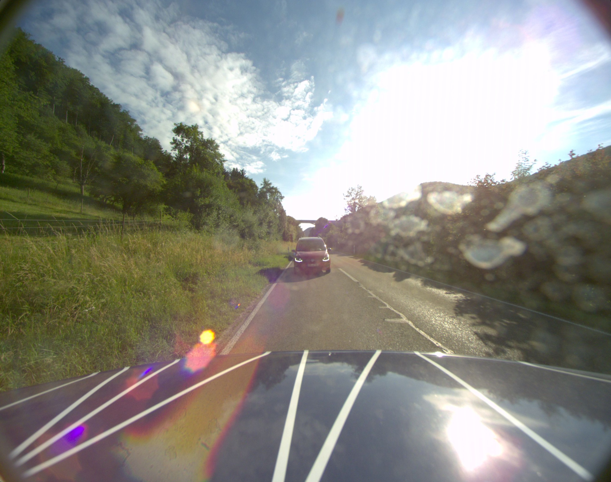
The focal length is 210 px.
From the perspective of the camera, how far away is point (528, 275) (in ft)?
30.6

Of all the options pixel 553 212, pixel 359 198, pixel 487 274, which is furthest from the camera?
pixel 359 198

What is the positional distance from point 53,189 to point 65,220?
24.3 meters

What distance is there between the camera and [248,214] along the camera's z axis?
2193 centimetres

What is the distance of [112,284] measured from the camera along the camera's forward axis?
417cm

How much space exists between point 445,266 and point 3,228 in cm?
2170

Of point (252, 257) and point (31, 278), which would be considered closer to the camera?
point (31, 278)

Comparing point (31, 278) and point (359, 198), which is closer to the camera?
point (31, 278)

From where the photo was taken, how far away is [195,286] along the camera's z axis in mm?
6827

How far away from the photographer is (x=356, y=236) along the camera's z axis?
3669 centimetres

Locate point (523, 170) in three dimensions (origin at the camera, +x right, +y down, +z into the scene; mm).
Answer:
(8844, -2992, 8750)

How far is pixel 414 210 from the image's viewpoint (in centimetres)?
1776

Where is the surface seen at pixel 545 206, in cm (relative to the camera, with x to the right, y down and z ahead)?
(882, -137, 793)

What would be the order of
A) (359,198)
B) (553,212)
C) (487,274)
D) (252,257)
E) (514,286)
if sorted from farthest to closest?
(359,198) → (252,257) → (487,274) → (514,286) → (553,212)

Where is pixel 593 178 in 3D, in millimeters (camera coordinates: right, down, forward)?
(8211, -1851, 6137)

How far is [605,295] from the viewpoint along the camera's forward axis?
21.8ft

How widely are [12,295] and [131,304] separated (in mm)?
1930

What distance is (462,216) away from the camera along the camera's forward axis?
9.95m

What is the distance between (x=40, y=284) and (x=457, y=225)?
12.6m

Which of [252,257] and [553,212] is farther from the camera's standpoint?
[252,257]

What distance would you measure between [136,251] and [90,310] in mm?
3748

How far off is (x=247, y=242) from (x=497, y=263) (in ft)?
50.7

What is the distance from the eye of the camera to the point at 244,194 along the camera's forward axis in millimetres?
23229
